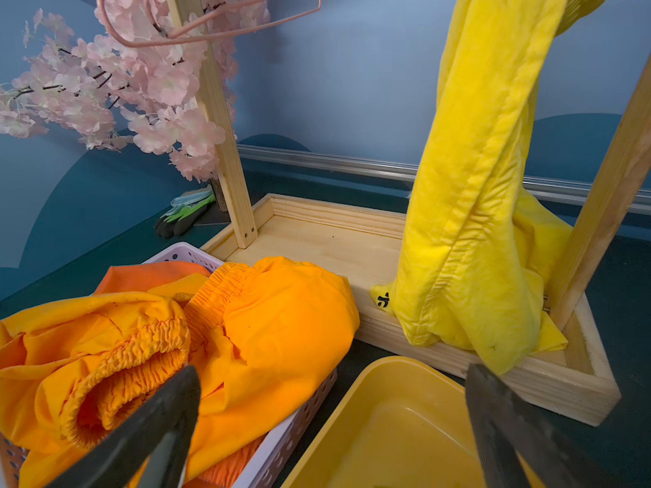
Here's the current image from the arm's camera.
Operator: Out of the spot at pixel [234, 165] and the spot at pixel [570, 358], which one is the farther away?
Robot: spot at pixel [234, 165]
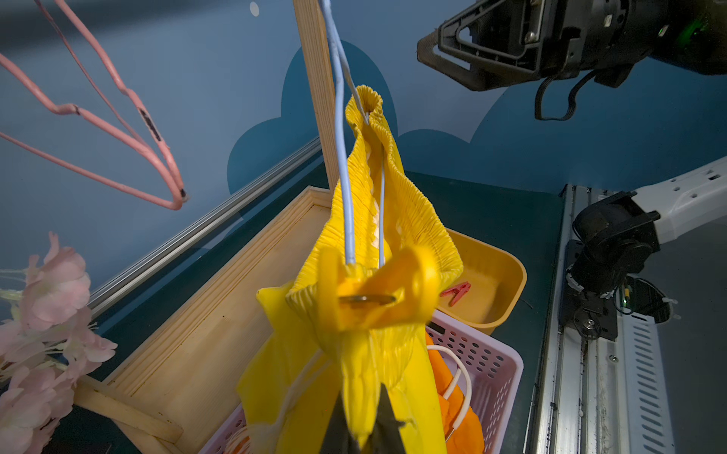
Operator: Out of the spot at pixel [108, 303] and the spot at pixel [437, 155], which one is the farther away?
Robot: spot at pixel [437, 155]
